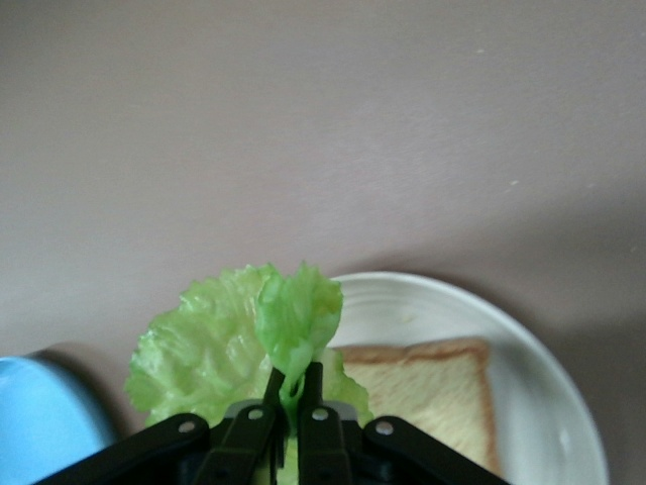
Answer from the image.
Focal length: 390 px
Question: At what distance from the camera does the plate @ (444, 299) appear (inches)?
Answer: Around 8in

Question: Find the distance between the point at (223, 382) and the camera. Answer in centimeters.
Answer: Around 15cm

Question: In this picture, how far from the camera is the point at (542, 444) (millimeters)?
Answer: Around 191mm

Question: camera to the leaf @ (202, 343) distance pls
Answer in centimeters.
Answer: Around 15cm

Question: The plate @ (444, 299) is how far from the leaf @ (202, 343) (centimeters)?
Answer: Around 12cm

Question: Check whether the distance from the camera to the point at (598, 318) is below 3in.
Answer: No

